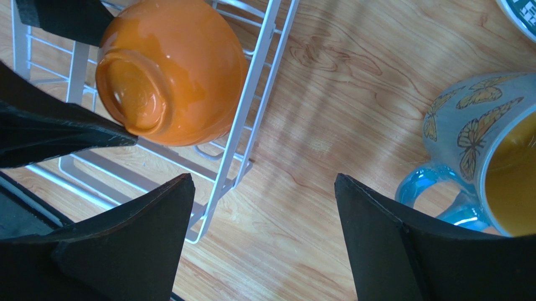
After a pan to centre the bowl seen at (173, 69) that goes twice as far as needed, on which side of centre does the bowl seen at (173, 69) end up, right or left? Right
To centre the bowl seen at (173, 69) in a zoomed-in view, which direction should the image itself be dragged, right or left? Right
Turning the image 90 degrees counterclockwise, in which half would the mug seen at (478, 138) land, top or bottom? Top
